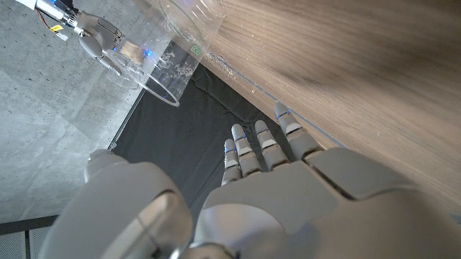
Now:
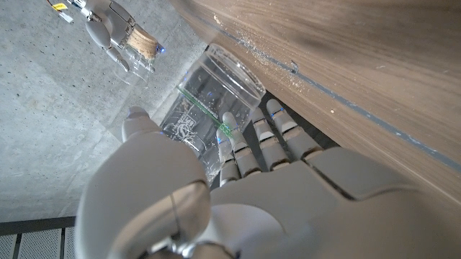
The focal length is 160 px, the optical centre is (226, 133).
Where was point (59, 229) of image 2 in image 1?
[22, 232]
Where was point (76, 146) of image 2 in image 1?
[37, 142]
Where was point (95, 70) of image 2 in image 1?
[54, 63]
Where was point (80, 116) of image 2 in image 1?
[39, 110]
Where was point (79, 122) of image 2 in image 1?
[39, 117]
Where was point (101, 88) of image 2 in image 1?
[62, 81]
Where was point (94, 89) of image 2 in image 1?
[53, 82]
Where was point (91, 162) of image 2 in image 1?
[54, 158]
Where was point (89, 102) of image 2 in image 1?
[49, 96]
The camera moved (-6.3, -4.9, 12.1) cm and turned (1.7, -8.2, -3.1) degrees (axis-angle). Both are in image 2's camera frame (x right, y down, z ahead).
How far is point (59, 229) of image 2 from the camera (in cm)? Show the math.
Match in image 1: (22, 232)
Lens distortion: small, but non-square pixels can throw off triangulation
Depth ≈ 114.2 cm
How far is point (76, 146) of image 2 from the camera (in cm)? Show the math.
Match in image 1: (37, 142)
Lens distortion: small
Without the rotation = (37, 142) rotated by (-1.7, 8.2, 3.1) degrees = (84, 137)
Parallax in y = 137 - 146 = -9 px, too small to triangulate
Depth ≈ 96.0 cm
